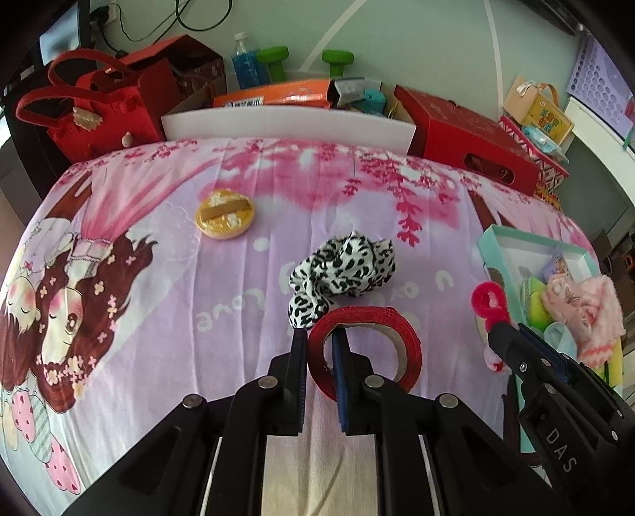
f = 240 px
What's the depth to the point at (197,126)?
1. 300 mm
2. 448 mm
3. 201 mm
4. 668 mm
1. 300 mm
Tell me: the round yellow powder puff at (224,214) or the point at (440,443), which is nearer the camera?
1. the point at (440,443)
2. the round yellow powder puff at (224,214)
1. the point at (440,443)
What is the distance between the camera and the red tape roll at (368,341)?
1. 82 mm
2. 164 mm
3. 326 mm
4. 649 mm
2. 164 mm
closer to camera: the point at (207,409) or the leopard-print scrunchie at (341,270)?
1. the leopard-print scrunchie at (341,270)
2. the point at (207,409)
2. the point at (207,409)
